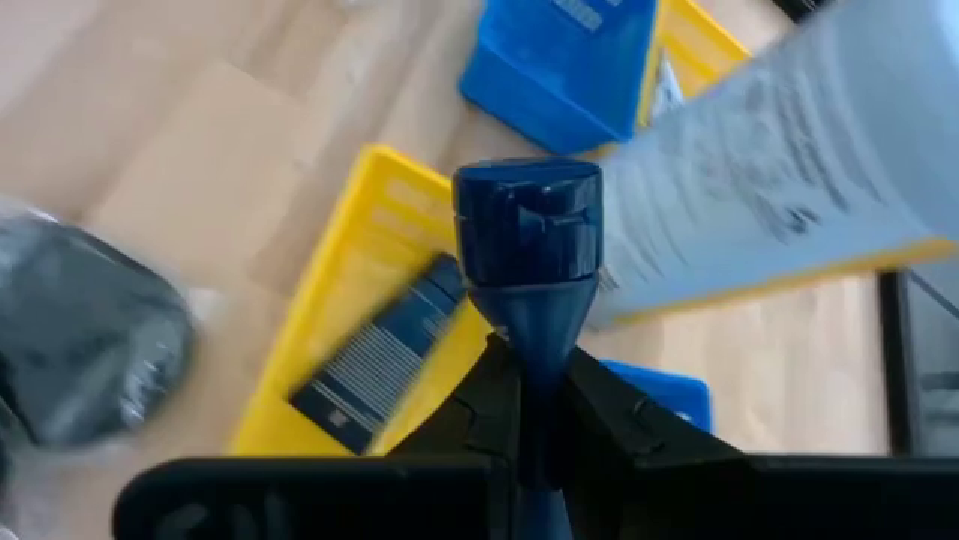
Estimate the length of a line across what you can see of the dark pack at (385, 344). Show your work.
Physical size ≈ 3.5 cm
Edge pixels: (364, 324), (417, 374)
Size in pixels = sqrt((417 - 364)^2 + (374 - 324)^2) = 73 px
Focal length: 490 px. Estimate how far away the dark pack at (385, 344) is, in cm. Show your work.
Distance = focal length * physical size / size in pixels = 490 * 3.5 / 73 = 23.5 cm
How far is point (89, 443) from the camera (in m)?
0.177
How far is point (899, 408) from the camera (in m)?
0.472
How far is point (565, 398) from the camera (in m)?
0.081
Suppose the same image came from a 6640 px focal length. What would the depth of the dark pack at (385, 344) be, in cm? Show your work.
Distance = focal length * physical size / size in pixels = 6640 * 3.5 / 73 = 318.4 cm
